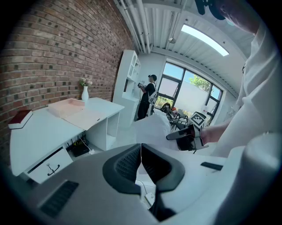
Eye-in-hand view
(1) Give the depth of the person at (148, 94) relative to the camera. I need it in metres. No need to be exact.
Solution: ~2.0 m
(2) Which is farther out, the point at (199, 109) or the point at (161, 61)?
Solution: The point at (199, 109)
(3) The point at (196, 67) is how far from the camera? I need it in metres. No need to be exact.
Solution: ~2.3 m
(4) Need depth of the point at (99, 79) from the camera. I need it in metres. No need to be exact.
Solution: ~1.1 m
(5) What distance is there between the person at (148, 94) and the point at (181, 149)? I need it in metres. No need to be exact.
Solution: ~1.9 m
